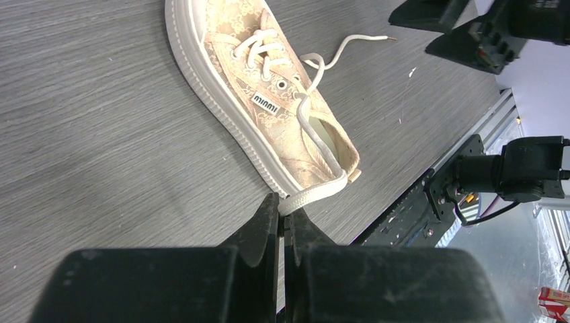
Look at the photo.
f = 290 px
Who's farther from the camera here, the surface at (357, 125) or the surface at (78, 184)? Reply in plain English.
It would be the surface at (357, 125).
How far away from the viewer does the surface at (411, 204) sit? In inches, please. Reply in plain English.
Looks like 17.6 inches.
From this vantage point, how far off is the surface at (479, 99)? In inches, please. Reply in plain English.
Depth: 22.9 inches.
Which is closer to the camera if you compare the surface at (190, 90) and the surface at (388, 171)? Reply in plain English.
The surface at (190, 90).
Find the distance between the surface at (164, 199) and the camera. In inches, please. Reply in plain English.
Looks like 10.2 inches.
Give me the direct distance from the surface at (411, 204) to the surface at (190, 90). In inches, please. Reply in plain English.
Approximately 14.0 inches.
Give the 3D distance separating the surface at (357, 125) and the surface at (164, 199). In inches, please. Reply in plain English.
Best guess: 10.2 inches.
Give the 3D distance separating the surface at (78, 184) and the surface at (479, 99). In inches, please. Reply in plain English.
I'd say 26.6 inches.
